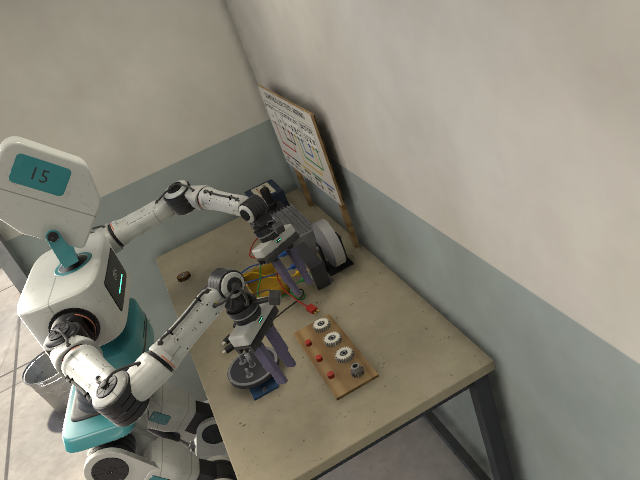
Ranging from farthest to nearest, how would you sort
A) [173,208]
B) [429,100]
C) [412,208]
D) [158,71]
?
[158,71]
[173,208]
[412,208]
[429,100]

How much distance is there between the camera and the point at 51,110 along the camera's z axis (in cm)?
202.6

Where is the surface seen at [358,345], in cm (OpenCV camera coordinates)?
(9.8, 26.9, 155.6)

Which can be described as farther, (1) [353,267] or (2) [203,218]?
(2) [203,218]

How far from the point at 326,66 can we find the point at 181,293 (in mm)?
959

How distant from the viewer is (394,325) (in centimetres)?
157.6

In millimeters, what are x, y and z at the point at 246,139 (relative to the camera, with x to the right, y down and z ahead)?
(-279, -382, 2319)

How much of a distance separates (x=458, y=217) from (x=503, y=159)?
0.265m

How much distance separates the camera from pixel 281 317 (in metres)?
1.761

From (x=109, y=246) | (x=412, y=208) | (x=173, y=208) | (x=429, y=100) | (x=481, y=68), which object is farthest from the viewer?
(x=173, y=208)

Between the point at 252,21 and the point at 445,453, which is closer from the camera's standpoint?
the point at 252,21

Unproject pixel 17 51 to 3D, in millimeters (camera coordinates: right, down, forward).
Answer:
(-954, -595, 1925)

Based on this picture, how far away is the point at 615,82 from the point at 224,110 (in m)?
1.743

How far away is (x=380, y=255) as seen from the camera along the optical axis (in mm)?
1837

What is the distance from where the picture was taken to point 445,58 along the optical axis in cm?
96.6

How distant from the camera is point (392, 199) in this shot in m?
1.504

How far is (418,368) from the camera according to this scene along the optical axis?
56.04 inches

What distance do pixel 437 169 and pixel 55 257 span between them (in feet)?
3.496

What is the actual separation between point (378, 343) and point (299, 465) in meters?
0.376

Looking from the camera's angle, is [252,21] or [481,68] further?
[252,21]

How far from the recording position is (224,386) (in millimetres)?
1589

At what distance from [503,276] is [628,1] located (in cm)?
62.1

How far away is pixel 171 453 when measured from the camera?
1756 mm
